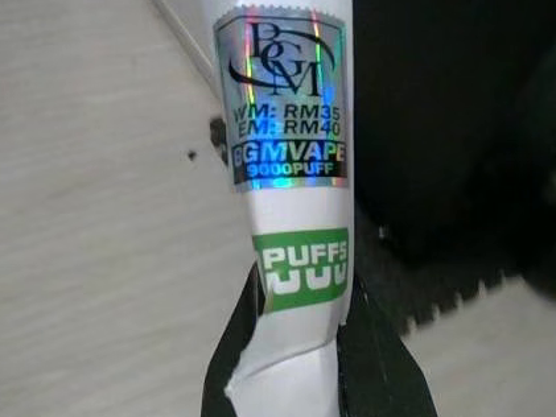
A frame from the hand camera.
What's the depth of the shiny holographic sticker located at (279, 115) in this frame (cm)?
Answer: ~6.7 cm
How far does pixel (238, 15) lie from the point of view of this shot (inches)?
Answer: ~2.6 in
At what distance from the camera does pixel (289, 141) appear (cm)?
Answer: ~6.7 cm
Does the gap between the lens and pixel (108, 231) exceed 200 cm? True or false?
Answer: False
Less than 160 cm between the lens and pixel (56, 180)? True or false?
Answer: True
